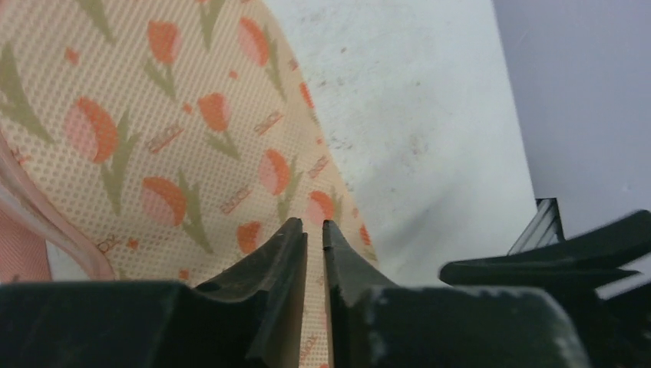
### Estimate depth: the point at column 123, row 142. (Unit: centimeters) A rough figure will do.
~16 centimeters

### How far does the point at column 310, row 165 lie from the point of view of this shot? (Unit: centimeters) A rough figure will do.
~23 centimeters

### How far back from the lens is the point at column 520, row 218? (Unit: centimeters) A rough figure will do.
~51 centimeters

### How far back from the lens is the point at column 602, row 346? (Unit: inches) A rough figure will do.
~7 inches

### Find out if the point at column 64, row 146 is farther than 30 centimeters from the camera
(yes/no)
no

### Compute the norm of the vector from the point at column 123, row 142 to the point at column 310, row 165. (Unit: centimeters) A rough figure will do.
~11 centimeters

